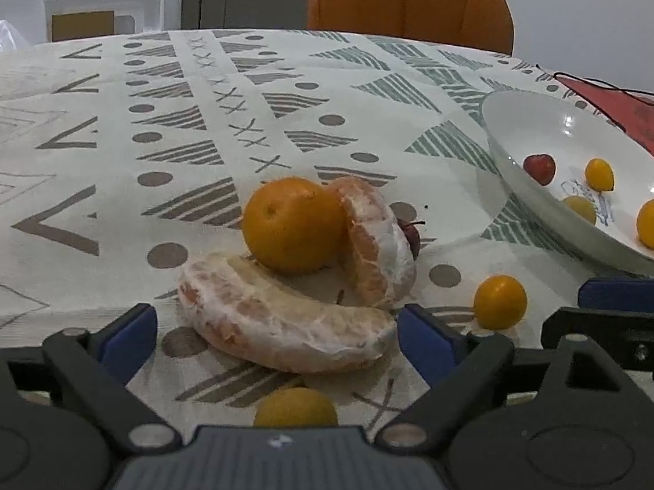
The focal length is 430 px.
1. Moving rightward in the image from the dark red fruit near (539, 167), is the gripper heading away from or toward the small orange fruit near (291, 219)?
away from
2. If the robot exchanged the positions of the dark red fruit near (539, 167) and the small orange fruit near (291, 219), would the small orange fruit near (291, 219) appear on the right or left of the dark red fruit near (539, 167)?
right
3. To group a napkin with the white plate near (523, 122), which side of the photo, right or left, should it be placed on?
right
